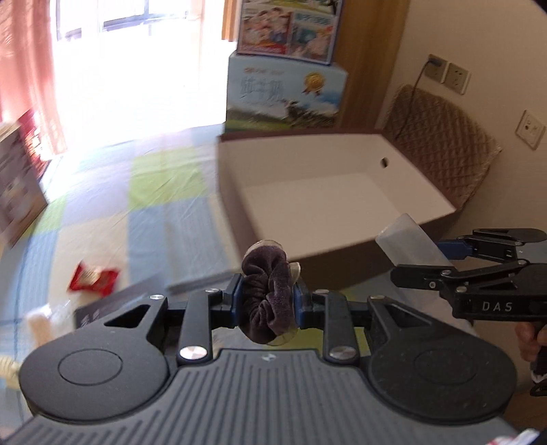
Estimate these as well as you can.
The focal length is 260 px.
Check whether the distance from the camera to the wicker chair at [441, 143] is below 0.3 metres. nope
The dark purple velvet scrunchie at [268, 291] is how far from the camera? 0.137 metres
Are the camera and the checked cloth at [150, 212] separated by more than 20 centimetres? yep
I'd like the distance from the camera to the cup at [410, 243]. 0.198 metres
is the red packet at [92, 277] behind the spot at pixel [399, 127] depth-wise nope
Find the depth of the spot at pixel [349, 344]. 0.064 metres
